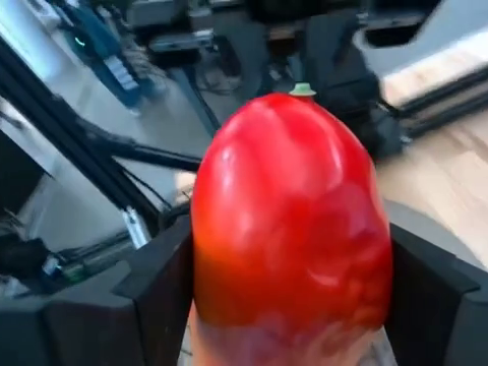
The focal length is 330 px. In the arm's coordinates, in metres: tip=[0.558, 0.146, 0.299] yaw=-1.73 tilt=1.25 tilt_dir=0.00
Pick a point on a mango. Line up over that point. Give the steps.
Mango: at (292, 203)
Going straight down, the gripper lands at: (277, 238)
Gap right in the image ≈ 0.014 m
Gap up in the image ≈ -0.016 m (measured parallel to the ground, though from here the point appears above the landing spot)
Image right, in the arm's axes = (cos(yaw), sin(yaw)) = (cos(-1.73), sin(-1.73)) = (-0.159, -0.987)
Image up, in the arm's axes = (-sin(yaw), cos(yaw)) = (0.987, -0.159)
Move = gap right · image right + gap up · image up = 0.014 · (-0.159, -0.987) + (-0.016) · (0.987, -0.159) = (-0.018, -0.011) m
Target = tip + move = (0.558, 0.146) + (-0.018, -0.011) = (0.540, 0.135) m
Distance to move = √((-0.018)² + (-0.011)²) = 0.021 m
Lined up before moving (within 0.02 m)? 0.021 ≥ 0.02, so no
